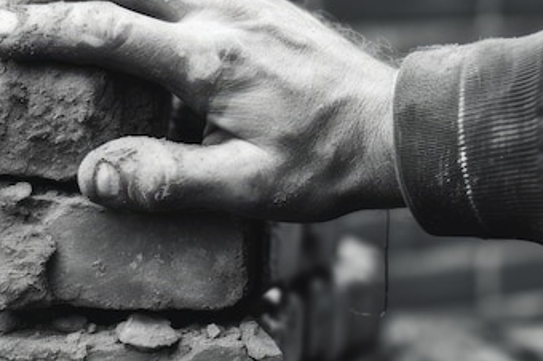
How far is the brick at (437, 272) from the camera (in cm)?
344.9
